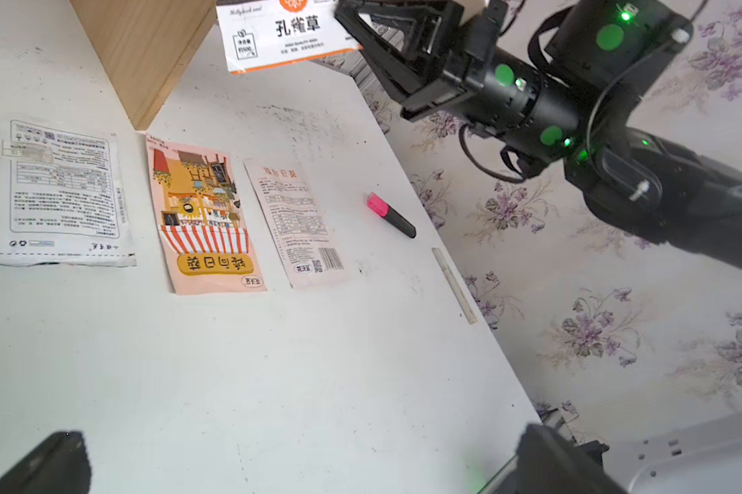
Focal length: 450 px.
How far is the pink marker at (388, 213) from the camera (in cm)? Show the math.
Physical size ≈ 10.7 cm
Edges: (368, 197), (416, 236)
Size in the image = √((416 - 368)² + (236 - 197)²) = 62 px
Distance from the camera = focal length · physical size / size in the image = 450 · 10.7 / 62 = 77.7 cm
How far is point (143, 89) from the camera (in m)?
0.470
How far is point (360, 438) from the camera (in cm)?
45.8
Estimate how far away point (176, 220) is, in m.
0.458
